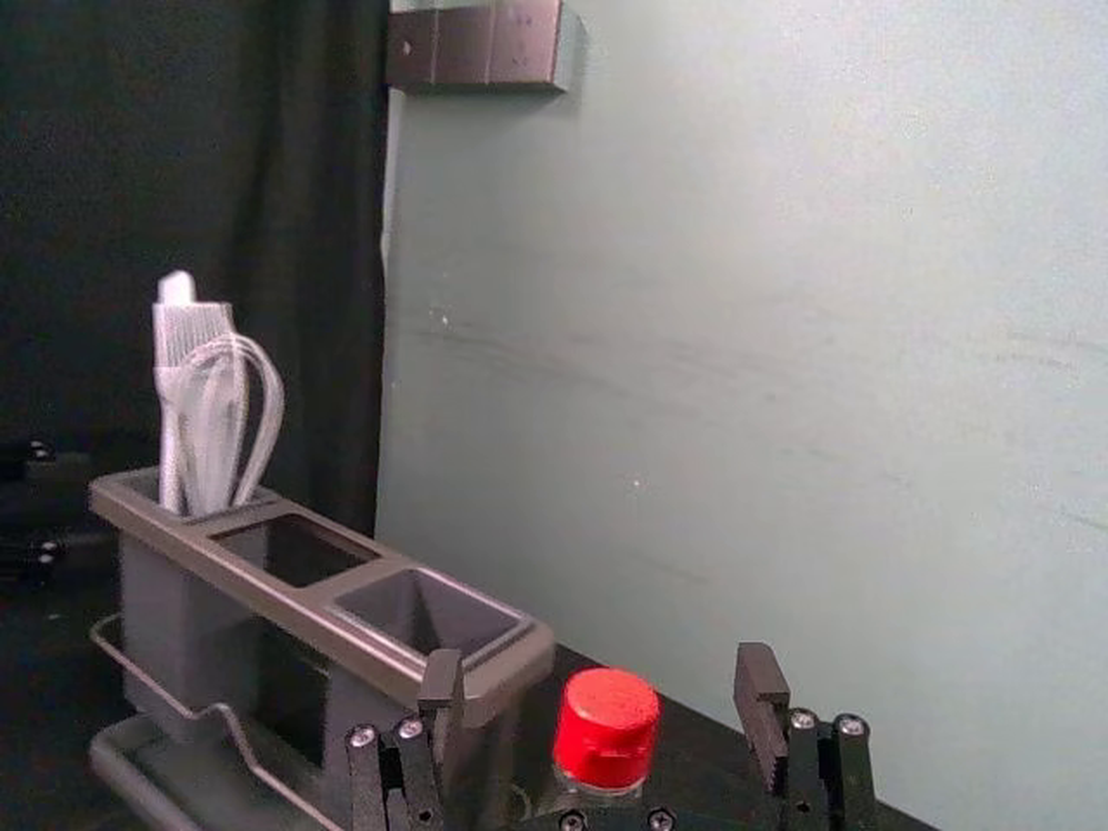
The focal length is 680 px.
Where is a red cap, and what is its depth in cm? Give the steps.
Position in the image: (606, 729)
Endpoints: (558, 724), (655, 739)
Size in the image = √((655 − 558)² + (739 − 724)²) = 98 px
Physical size ≈ 3.0 cm
Depth = focal length × physical size ÷ size in the image = 680 × 3.0 ÷ 98 = 20.8 cm
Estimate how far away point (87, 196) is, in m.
0.755
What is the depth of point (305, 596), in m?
0.254
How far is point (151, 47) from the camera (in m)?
0.752
